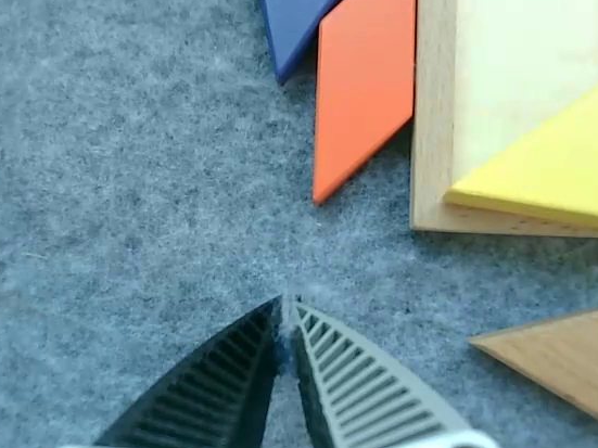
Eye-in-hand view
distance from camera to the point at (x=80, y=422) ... 13.2cm
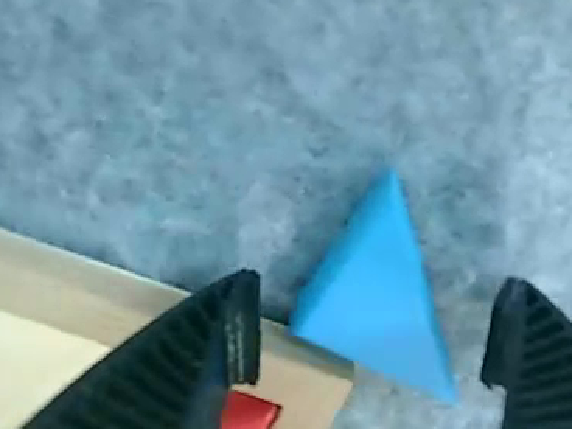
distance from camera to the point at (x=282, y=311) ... 13.0cm
